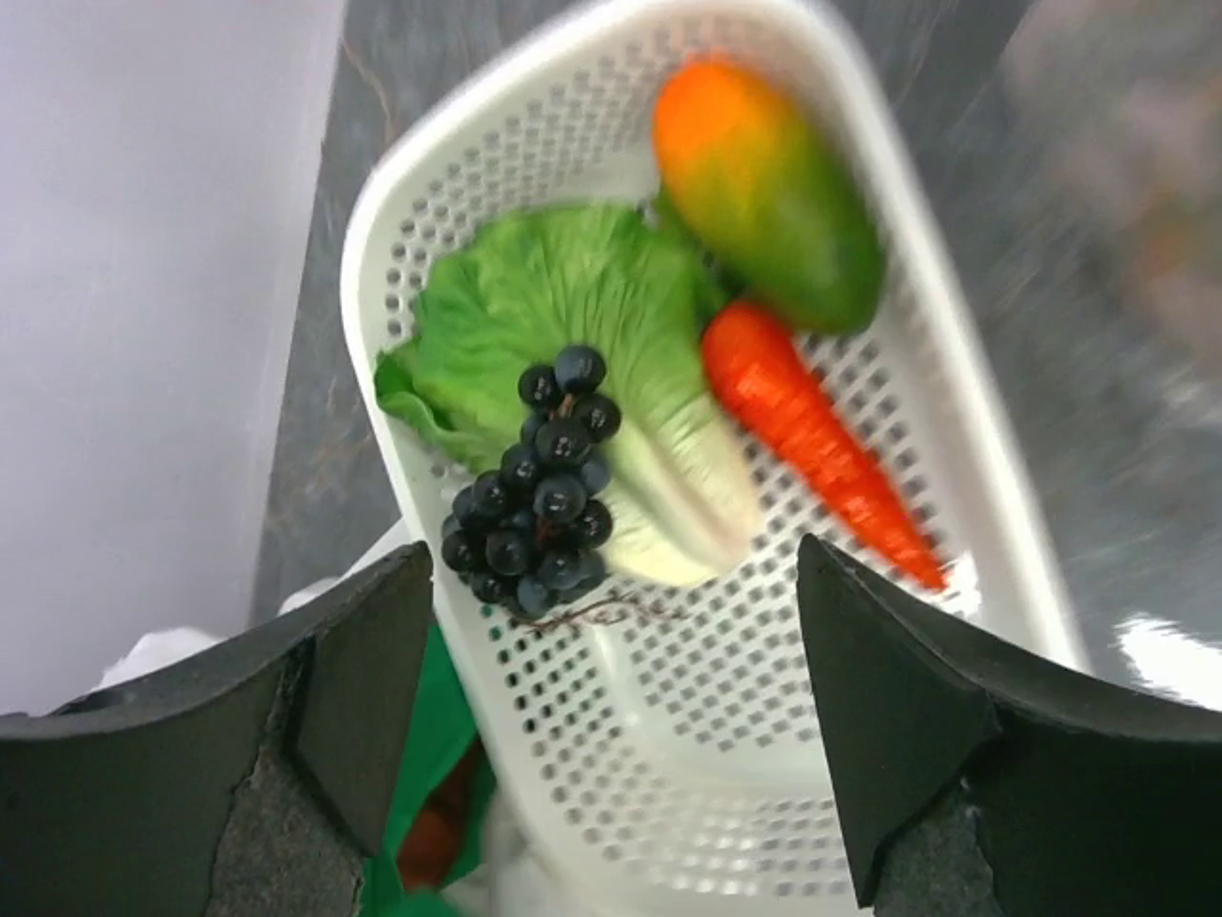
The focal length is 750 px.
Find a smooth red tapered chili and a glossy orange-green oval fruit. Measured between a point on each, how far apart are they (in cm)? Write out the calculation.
Smooth red tapered chili: pixel (812, 440), depth ≈ 30.5 cm
Glossy orange-green oval fruit: pixel (764, 163), depth ≈ 26.5 cm
Offset across the image ≈ 10.1 cm
Depth offset = 30.5 - 26.5 = 4.0 cm
Straight-line distance = √(offset across the image² + depth offset²) = √(10.1² + 4.0²) = 10.9 cm
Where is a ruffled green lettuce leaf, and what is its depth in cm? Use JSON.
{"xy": [573, 306], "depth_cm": 27.9}
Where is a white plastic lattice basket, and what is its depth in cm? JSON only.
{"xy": [356, 287], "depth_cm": 33.6}
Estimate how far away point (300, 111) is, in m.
0.441
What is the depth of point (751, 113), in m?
0.266
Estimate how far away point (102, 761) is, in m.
0.055
